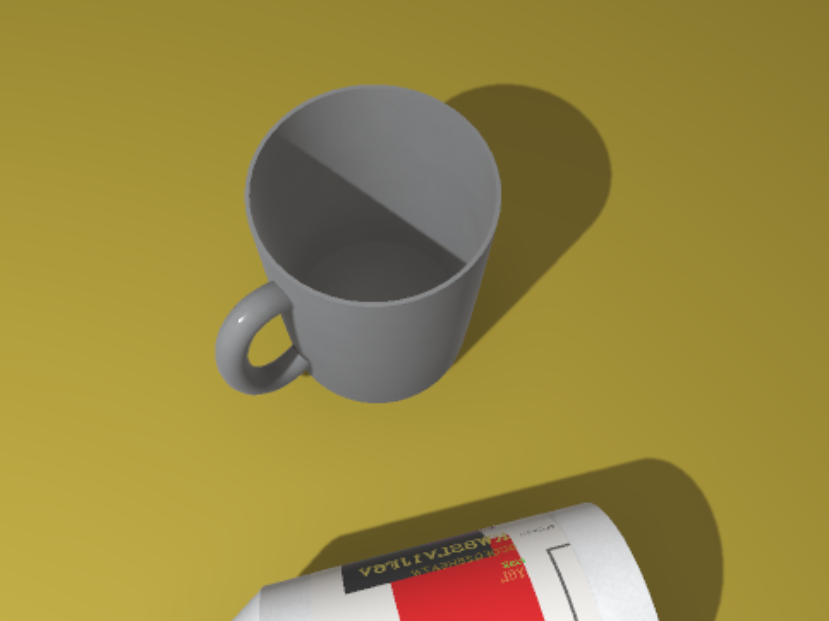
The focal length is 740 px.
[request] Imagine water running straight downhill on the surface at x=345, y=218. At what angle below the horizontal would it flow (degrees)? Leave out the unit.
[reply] 89
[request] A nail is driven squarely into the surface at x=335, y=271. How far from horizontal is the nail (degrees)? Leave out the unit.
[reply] 90
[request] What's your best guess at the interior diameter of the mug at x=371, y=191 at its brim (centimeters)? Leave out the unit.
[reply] 7.0
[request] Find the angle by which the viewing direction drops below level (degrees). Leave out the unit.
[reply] 66
